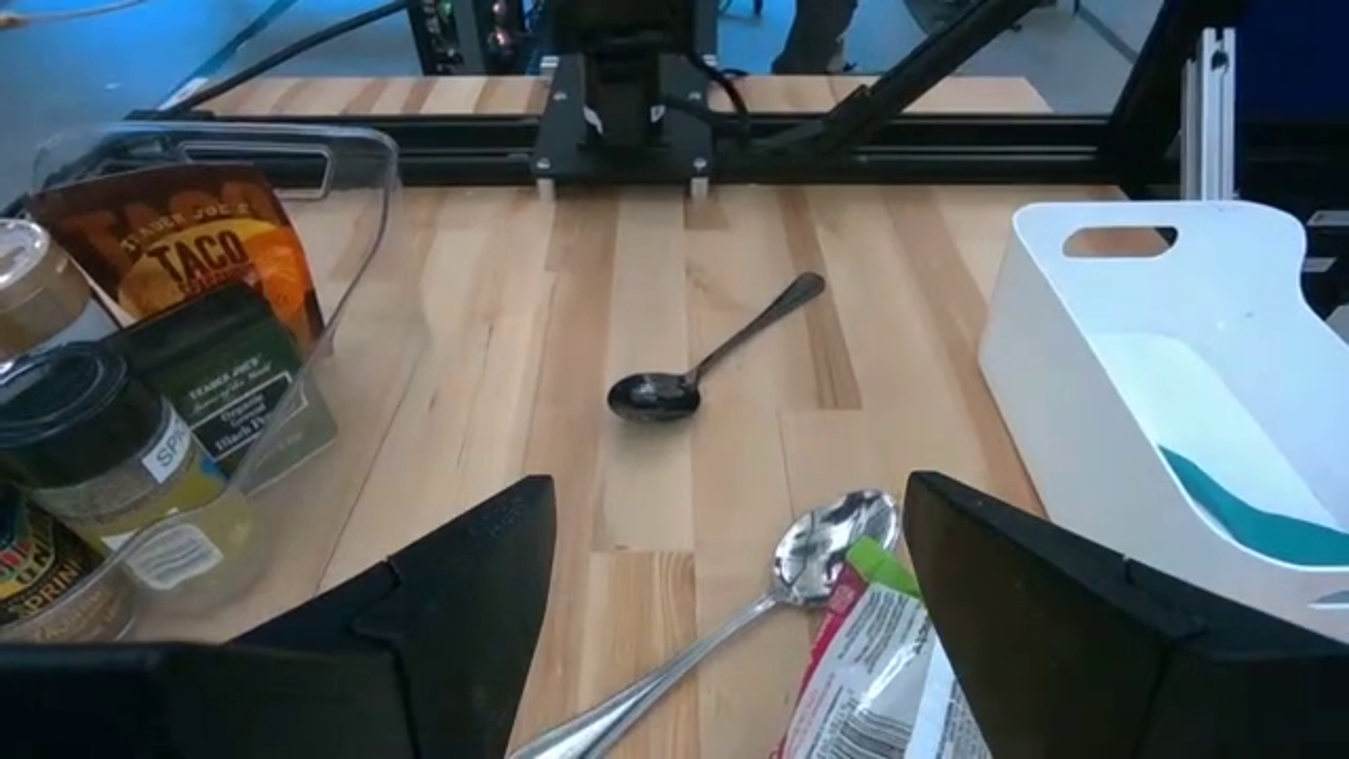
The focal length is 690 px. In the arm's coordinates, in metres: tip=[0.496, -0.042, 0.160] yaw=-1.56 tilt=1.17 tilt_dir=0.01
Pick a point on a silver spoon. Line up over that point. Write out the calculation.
Silver spoon: pixel (831, 542)
Where the gripper would land: below the image
Error right in the image ≈ 0.048 m
Error up in the image ≈ 0.088 m
Image right, in the arm's axes = (cos(yaw), sin(yaw)) = (cos(-1.56), sin(-1.56)) = (0.011, -1.000)
Image up, in the arm's axes = (-sin(yaw), cos(yaw)) = (1.000, 0.011)
Move = error right * image right + error up * image up = 0.048 * (0.011, -1.000) + 0.088 * (1.000, 0.011) = (0.089, -0.047) m
Target = tip + move = (0.496, -0.042) + (0.089, -0.047) = (0.585, -0.089) m
Length of the move = sqrt(0.089^2 + (-0.047)^2) = 0.101 m
Lined up to begin with (within 0.02 m)? 0.101 >= 0.02, so no
